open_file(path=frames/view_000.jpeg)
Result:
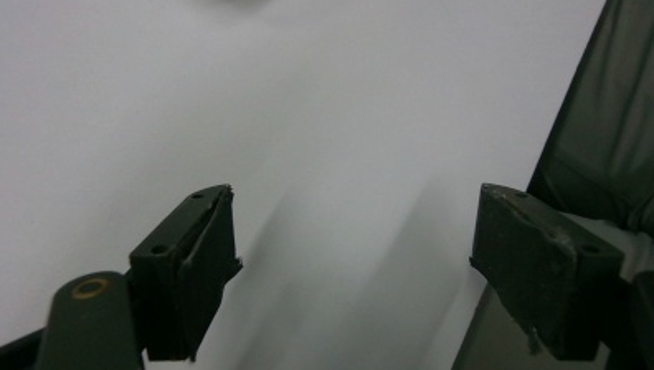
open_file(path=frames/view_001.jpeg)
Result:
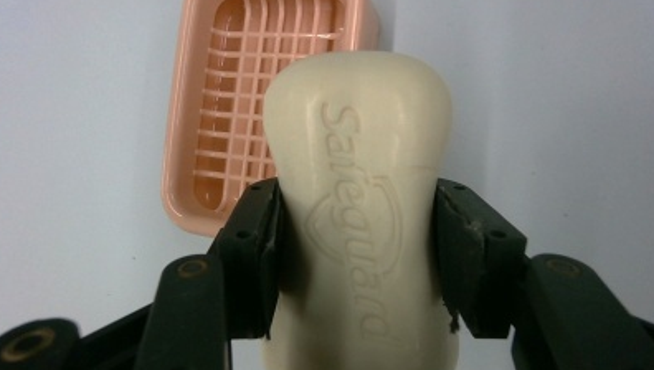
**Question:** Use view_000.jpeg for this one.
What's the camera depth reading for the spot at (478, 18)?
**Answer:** about 17.2 cm

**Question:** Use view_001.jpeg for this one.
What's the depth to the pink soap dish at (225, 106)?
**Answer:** about 17.5 cm

